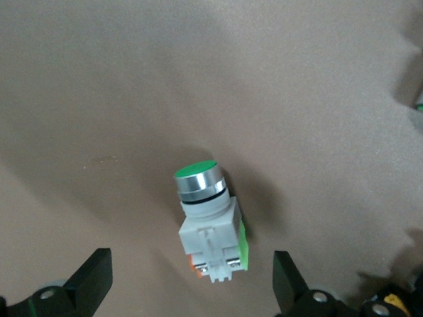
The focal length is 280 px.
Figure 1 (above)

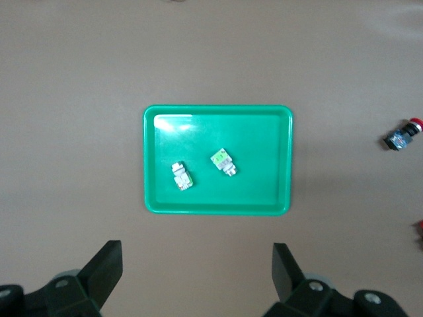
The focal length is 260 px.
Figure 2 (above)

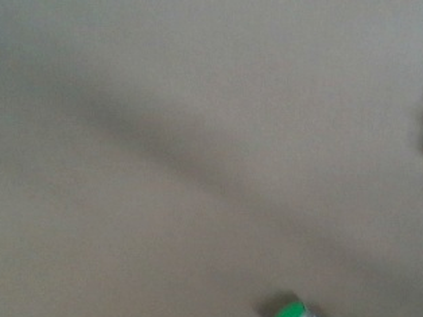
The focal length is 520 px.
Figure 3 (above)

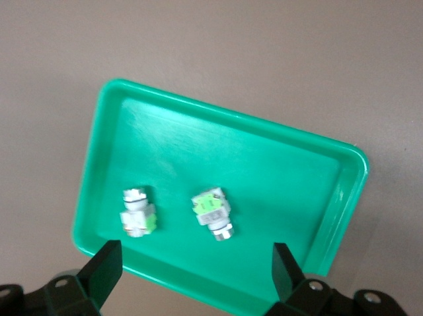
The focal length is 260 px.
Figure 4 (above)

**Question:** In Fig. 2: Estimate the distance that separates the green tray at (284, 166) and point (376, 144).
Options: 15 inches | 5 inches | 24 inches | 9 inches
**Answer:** 9 inches

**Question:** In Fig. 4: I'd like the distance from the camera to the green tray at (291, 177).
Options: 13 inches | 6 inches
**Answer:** 13 inches

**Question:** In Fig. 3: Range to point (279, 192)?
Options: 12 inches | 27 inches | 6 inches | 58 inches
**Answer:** 12 inches

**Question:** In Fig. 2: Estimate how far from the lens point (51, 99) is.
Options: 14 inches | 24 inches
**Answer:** 24 inches

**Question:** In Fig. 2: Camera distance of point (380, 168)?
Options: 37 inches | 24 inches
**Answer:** 24 inches

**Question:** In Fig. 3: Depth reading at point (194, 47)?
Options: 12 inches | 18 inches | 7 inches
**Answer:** 12 inches

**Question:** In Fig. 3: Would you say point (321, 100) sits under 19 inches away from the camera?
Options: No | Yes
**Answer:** Yes

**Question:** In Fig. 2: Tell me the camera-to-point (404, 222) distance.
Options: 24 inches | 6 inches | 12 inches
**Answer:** 24 inches

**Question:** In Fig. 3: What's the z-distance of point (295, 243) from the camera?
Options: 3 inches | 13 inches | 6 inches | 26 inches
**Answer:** 13 inches

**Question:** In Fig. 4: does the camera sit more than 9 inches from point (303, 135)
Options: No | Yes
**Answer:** Yes

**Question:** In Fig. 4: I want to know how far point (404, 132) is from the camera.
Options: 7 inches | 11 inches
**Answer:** 11 inches

